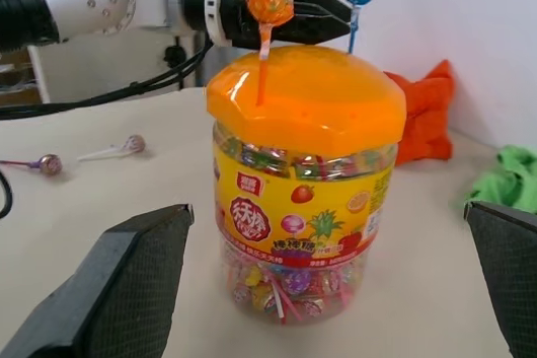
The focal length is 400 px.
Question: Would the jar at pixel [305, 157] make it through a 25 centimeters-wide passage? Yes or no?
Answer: yes

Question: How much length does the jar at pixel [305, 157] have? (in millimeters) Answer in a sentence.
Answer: In real life, the jar at pixel [305, 157] is about 227 millimeters long.

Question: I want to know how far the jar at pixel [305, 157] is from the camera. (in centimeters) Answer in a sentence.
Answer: From the viewpoint of this photo, the jar at pixel [305, 157] is 26.2 centimeters away.

